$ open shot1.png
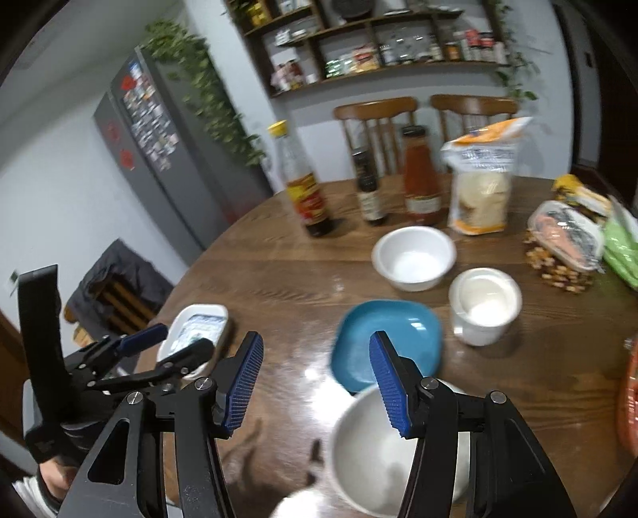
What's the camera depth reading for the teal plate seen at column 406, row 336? 29.2 cm
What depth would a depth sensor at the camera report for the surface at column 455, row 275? 33.6 cm
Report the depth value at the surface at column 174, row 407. 7.0 cm
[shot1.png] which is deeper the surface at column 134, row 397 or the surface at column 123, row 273 The surface at column 123, row 273
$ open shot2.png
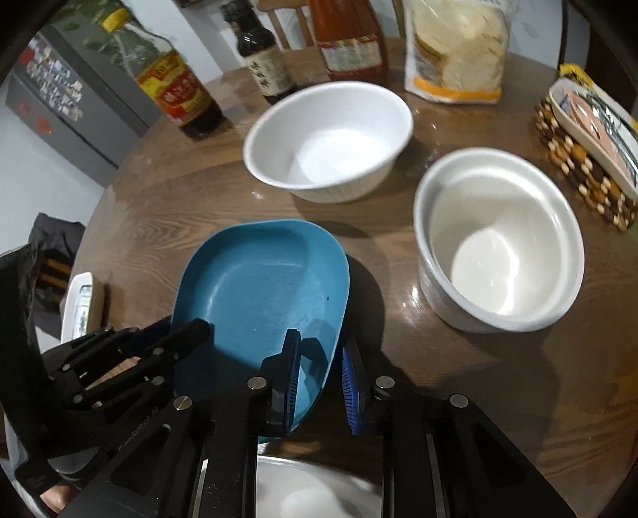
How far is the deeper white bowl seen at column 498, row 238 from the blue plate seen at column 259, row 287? 15.5 cm
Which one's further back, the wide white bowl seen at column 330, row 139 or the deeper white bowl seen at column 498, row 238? The wide white bowl
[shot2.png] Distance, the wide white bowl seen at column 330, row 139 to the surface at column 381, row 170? 8.4 cm
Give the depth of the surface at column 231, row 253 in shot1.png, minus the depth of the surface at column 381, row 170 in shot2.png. 46.3 cm
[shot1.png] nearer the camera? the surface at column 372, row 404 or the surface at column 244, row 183 The surface at column 372, row 404
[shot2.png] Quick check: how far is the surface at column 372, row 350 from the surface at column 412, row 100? 24.0 cm
